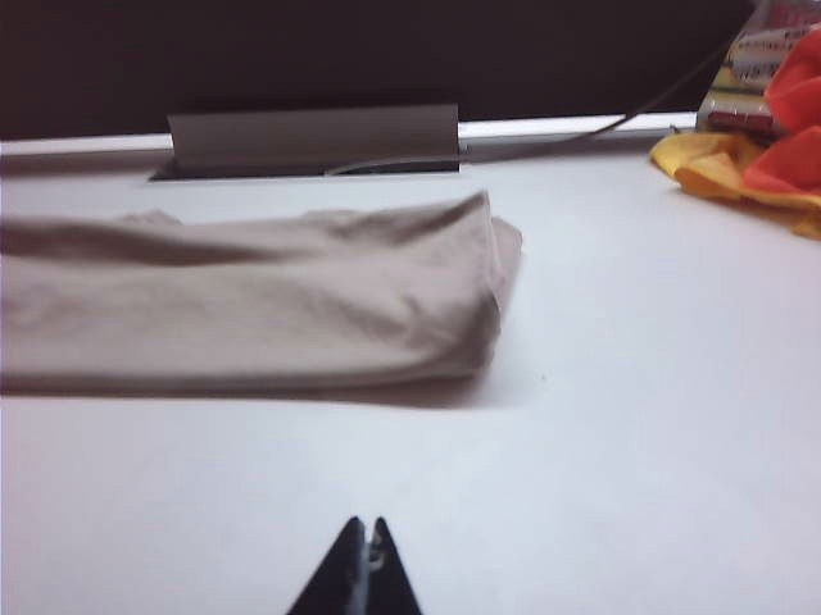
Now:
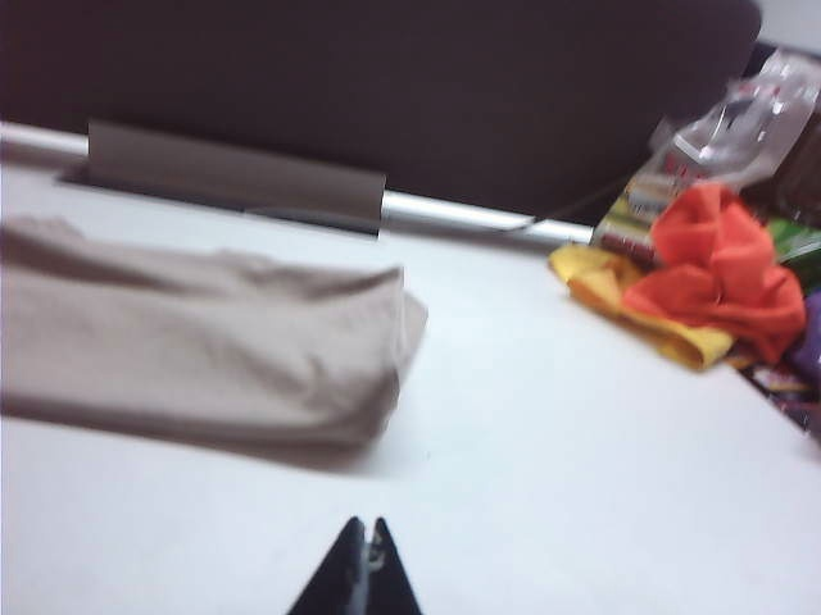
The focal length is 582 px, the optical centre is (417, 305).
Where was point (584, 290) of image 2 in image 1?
[695, 179]
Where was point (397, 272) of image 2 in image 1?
[481, 198]
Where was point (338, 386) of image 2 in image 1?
[436, 321]
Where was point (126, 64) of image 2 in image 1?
[187, 51]
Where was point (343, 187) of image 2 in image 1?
[415, 126]
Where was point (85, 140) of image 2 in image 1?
[169, 134]
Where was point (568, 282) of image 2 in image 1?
[676, 174]
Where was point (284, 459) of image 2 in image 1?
[396, 400]
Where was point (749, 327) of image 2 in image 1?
out of view
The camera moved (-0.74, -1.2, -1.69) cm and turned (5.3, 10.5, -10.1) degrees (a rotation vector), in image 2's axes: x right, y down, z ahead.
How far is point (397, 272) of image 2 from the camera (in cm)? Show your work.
Same point in image 1: (481, 198)
Lens distortion: small
Corrected for the turn = (481, 198) rotated by (-5.3, -10.5, 10.1) degrees = (387, 256)
Disparity in y = 256 - 272 = -16 px
Pixels from centre = 256 - 305 = -49 px
Depth = (focal length * move down - pixels from centre * move ahead) / disparity = (582 * (-1.2) - (-49) * (-1.69)) / (-16) = (-698.4 - 82.81) / (-16) = -781.21 / (-16) = 48.8 cm
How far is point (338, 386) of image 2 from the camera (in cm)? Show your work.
Same point in image 1: (436, 321)
Lens distortion: small
Corrected for the turn = (436, 321) rotated by (-5.3, -10.5, 10.1) degrees = (321, 369)
Disparity in x = 321 - 338 = -17 px
Pixels from centre = 321 - 417 = -96 px
Depth = (focal length * move right - pixels from centre * move ahead) / disparity = (582 * (-0.74) - (-96) * (-1.69)) / (-17) = (-430.68 - 162.24) / (-17) = -592.92 / (-17) = 34.9 cm
